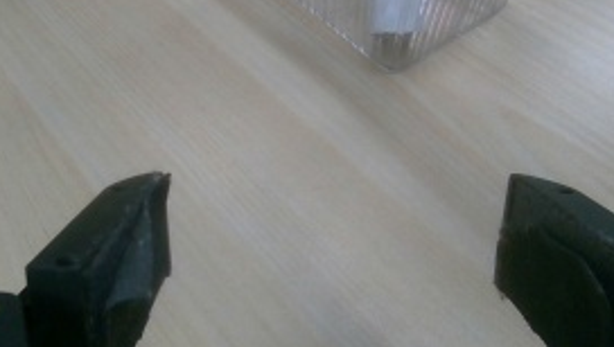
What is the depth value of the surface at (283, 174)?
7.3 inches.
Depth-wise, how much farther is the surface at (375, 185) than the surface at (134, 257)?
4.1 inches.
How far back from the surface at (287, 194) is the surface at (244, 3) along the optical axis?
2.2 inches.
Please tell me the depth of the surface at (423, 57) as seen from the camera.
8.5 inches.
